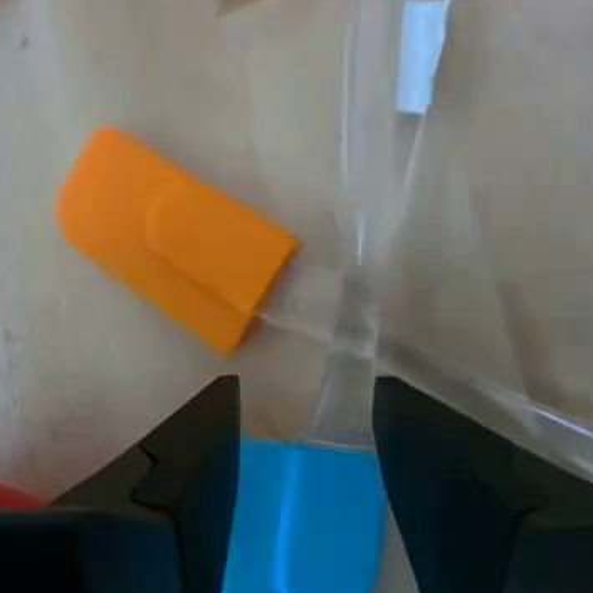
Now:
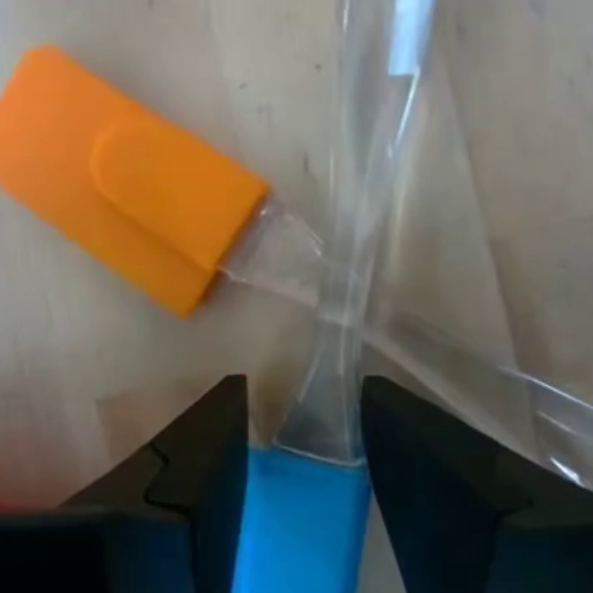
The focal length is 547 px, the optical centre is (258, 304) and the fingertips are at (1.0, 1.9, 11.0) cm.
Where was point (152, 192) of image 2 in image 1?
[199, 250]
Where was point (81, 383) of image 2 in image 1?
[136, 413]
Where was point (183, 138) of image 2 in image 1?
[226, 205]
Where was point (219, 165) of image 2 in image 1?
[257, 227]
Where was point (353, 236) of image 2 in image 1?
[366, 277]
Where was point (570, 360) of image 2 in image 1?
[574, 389]
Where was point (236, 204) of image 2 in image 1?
[269, 256]
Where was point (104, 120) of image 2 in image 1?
[157, 188]
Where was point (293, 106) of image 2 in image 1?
[321, 173]
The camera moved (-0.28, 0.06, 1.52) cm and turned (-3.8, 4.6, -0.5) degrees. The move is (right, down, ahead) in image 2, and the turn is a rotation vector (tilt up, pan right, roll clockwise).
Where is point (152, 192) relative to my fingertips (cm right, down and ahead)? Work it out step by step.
Same point in image 1: (199, 250)
Lens distortion: small
Without the rotation = (199, 250) rotated by (3.8, -4.6, 0.5) degrees = (154, 211)
Disparity in y = 211 − 192 = 19 px
Pixels from centre = 211 − 304 = -93 px
Depth = (focal length × move down − pixels from centre × move ahead) / disparity = (547 × 0.06 − (-93) × 1.52) / 19 = (32.82 − (-141.36)) / 19 = 174.18 / 19 = 9.2 cm
Right of the camera = (x − centre x) × depth / focal length = (152 − 258) × 9.2 / 547 = -1.8 cm
Down from the camera = (y − centre y) × depth / focal length = (192 − 304) × 9.2 / 547 = -1.9 cm
From the fingertips = (right, down, depth) − fingertips = (-1.8, -1.9, 9.2) − (1.0, 1.9, 11.0) = (-2.8, -3.8, -1.8) cm
Between the fingers? no
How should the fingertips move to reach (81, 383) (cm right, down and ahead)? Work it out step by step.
Same point in image 1: (136, 413)
Lens distortion: small, but there's too little parallax to triangulate reliably
Depth by eye ≈ 11.0 cm
Right of the camera = (x − centre x) × depth / focal length = (81 − 258) × 11.0 / 547 = -3.6 cm
Down from the camera = (y − centre y) × depth / focal length = (383 − 304) × 11.0 / 547 = 1.6 cm
From the fingertips = (right, down, depth) − fingertips = (-3.6, 1.6, 11.0) − (1.0, 1.9, 11.0) = (-4.6, -0.3, 0.0) cm
Between the fingers? maybe
